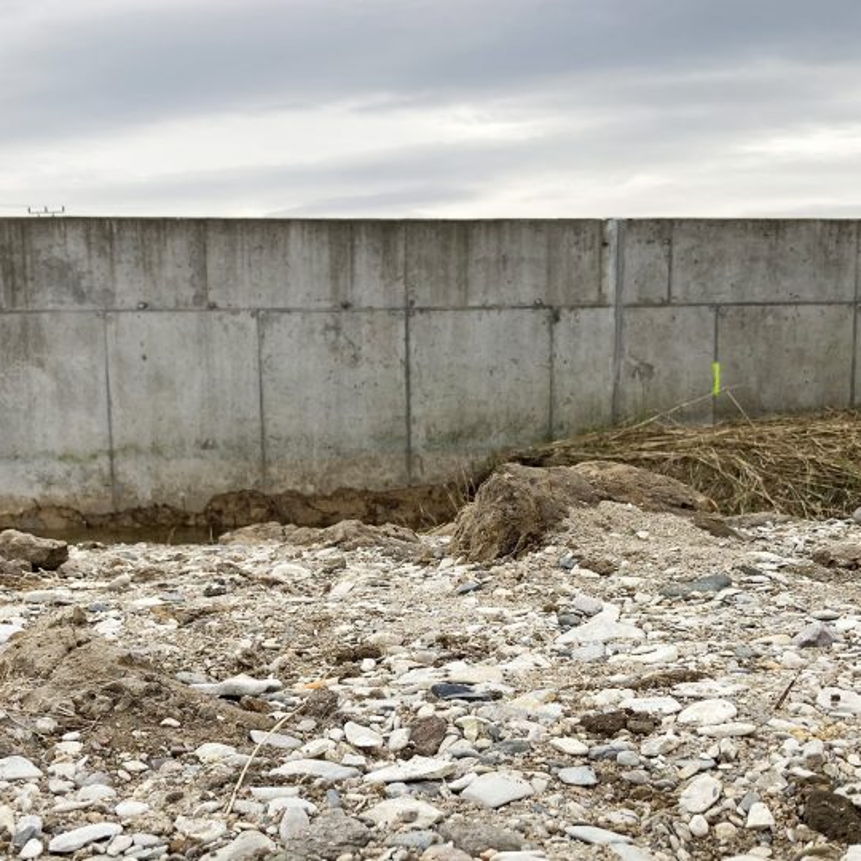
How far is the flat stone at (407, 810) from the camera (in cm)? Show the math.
Edges: (360, 816), (443, 814)
Actual span ≈ 19.0 cm
Span in pixels = sqrt((443 - 360)^2 + (816 - 814)^2) = 83 px
Focal length ≈ 1180 px
Distance from the camera = focal length * actual span / span in pixels = 1180 * 19.0 / 83 = 270.1 cm
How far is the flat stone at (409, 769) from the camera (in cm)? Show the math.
Edges: (364, 775), (455, 768)
Actual span ≈ 22.6 cm
Span in pixels = sqrt((455 - 364)^2 + (775 - 768)^2) = 91 px
Distance from the camera = focal length * actual span / span in pixels = 1180 * 22.6 / 91 = 293.1 cm
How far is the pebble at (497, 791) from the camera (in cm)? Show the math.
Edges: (464, 799), (526, 780)
Actual span ≈ 15.4 cm
Span in pixels = sqrt((526 - 464)^2 + (799 - 780)^2) = 65 px
Distance from the camera = focal length * actual span / span in pixels = 1180 * 15.4 / 65 = 279.6 cm
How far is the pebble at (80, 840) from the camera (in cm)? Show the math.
Edges: (46, 850), (120, 824)
Actual span ≈ 17.2 cm
Span in pixels = sqrt((120 - 46)^2 + (850 - 824)^2) = 78 px
Distance from the camera = focal length * actual span / span in pixels = 1180 * 17.2 / 78 = 260.2 cm
